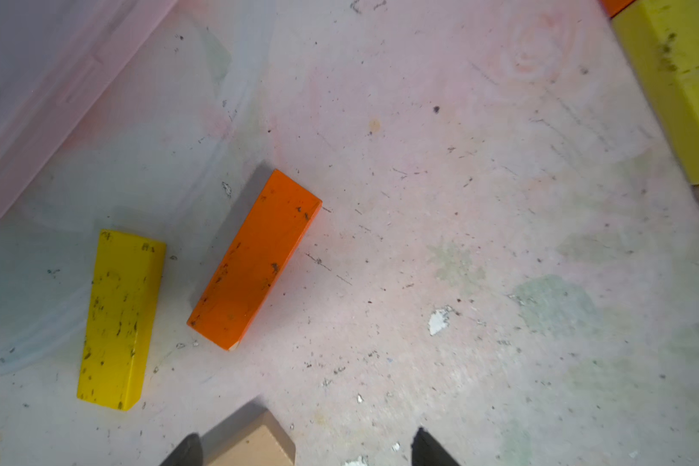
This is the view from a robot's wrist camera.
What's the distance between the gripper's fingertips and the orange block at pixel x=286, y=207, in meters? Answer in JSON. Answer: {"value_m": 0.094}
Estimate the gripper-frame move that brings the fingertips to the yellow block at pixel x=129, y=255. (in meters) Answer in JSON. Use signs: + is right and up and forward. Answer: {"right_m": -0.091, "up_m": 0.029, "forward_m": 0.074}
